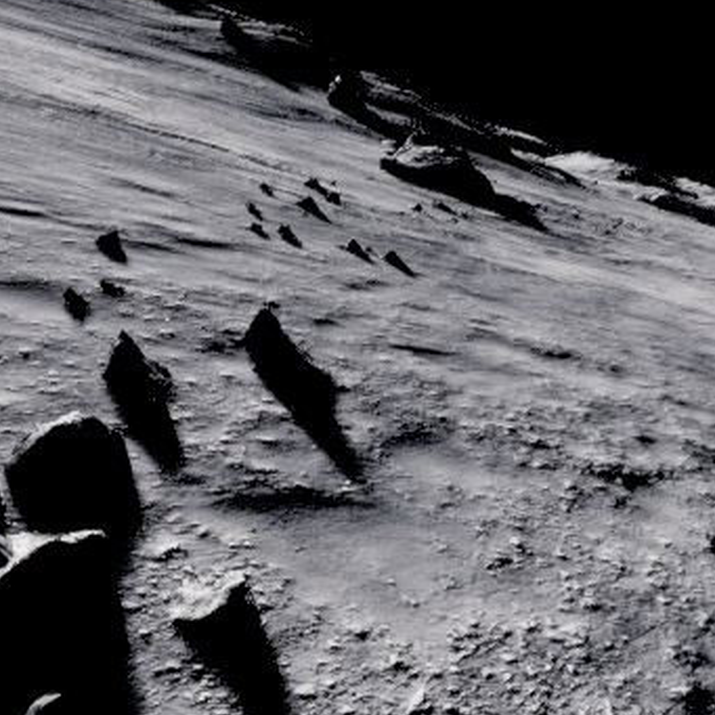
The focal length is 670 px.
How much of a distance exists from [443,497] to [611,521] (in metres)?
1.54

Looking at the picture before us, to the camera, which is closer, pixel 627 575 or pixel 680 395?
pixel 627 575

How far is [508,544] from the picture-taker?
490cm

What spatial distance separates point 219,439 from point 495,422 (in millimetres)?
2923

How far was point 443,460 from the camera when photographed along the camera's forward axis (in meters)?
5.88

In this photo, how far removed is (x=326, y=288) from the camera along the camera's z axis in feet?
32.6

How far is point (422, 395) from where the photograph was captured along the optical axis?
23.4 ft

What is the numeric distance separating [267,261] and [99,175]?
168 inches

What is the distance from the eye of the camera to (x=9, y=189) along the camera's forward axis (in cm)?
1020

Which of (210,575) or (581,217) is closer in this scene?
(210,575)

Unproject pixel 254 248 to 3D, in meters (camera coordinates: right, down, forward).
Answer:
(-1.54, -1.75, 10.96)

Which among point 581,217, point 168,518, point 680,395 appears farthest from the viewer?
point 581,217

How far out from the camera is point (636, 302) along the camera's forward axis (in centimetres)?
1650

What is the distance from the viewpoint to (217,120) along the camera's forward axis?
30.6 metres

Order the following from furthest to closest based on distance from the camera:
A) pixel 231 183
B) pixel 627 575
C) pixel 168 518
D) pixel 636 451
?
pixel 231 183 → pixel 636 451 → pixel 627 575 → pixel 168 518

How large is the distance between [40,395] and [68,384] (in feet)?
0.84

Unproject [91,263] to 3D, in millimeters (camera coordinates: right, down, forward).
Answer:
(-2937, -1112, 8263)

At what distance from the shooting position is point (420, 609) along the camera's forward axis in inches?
160

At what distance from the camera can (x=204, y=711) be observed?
10.4 feet

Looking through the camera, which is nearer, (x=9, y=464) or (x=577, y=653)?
(x=577, y=653)

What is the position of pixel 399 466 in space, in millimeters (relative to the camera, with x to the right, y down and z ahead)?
(378, 876, 5592)

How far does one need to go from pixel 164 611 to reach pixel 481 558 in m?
2.05

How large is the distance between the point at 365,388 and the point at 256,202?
8.73 metres
